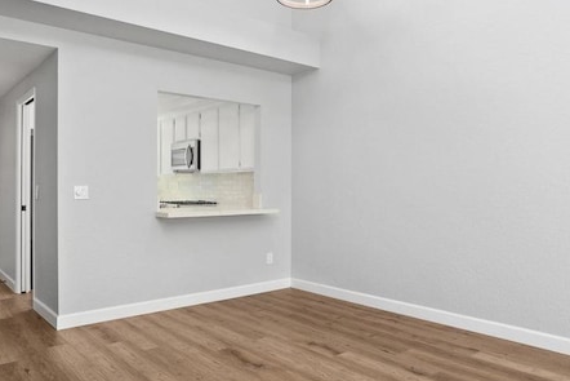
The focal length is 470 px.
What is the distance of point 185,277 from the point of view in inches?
177

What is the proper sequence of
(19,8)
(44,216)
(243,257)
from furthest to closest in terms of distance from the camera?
(243,257), (44,216), (19,8)

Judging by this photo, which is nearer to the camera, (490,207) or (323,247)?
(490,207)

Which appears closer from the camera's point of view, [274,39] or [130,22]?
[130,22]

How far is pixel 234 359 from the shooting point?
3096 mm

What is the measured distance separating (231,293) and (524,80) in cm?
328

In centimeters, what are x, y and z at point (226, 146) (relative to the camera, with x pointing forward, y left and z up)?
(587, 74, 55)

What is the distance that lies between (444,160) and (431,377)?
1799mm

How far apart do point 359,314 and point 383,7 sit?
283cm

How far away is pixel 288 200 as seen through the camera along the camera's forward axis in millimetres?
5371

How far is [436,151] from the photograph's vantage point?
394cm

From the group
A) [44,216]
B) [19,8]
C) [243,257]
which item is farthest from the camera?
[243,257]

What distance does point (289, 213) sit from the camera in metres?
5.39

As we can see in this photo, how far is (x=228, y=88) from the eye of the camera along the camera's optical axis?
190 inches

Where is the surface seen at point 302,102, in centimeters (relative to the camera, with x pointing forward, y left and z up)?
(524, -19, 98)

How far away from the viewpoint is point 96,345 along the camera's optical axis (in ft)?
11.0

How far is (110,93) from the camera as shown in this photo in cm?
403

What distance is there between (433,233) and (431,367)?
1.30 m

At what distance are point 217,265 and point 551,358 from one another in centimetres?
297

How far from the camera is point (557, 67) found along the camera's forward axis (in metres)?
3.22

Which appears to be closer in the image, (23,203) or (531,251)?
(531,251)

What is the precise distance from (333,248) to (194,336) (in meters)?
1.85

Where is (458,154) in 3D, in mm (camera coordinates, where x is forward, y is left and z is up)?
(3793, -1401, 291)
